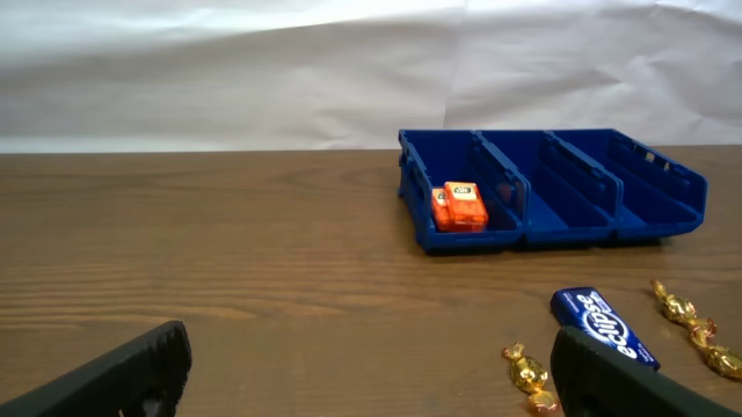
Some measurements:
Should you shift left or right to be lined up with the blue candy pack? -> right
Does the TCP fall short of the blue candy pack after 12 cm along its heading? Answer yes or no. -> yes
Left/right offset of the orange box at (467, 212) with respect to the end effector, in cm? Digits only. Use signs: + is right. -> 8.9
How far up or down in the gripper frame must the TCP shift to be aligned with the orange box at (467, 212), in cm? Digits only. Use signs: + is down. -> 10.0
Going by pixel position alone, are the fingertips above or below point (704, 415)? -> above
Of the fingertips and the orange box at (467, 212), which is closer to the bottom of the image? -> the fingertips
